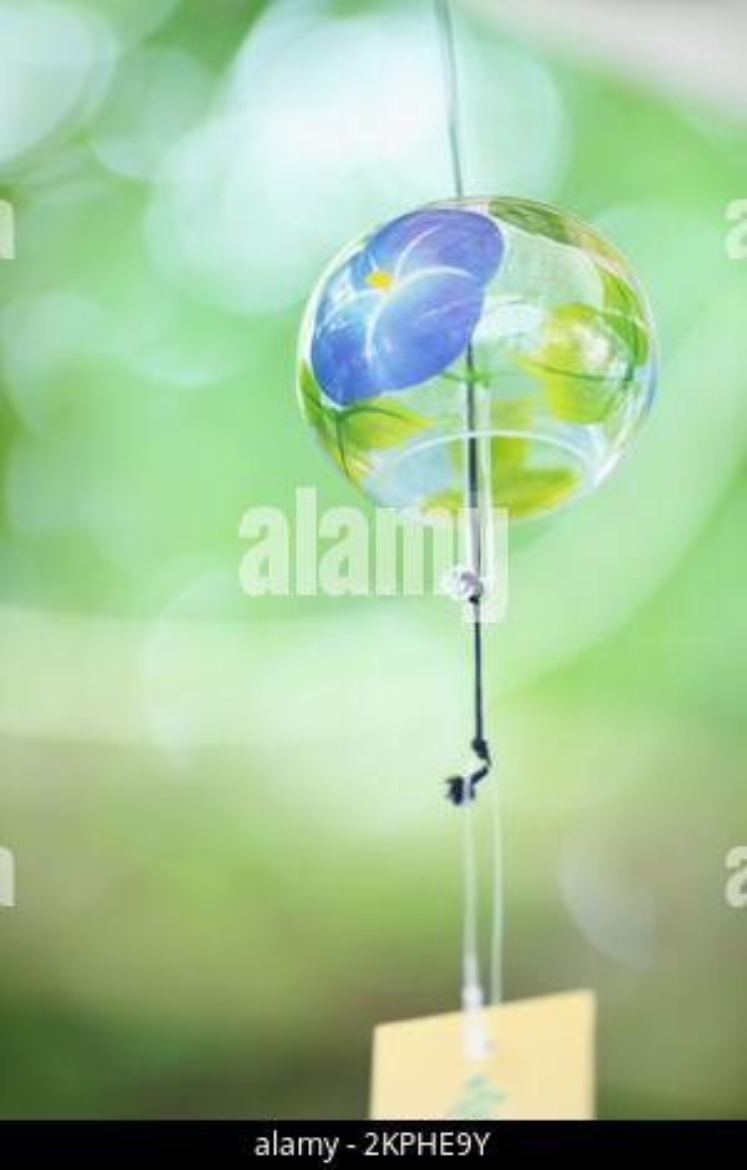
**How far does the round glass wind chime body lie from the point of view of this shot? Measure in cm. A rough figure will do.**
40 cm

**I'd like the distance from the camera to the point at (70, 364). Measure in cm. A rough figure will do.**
54 cm

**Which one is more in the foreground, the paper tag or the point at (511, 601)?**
The paper tag

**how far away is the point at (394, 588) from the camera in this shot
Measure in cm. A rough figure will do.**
55 cm

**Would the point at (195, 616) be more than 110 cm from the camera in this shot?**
No

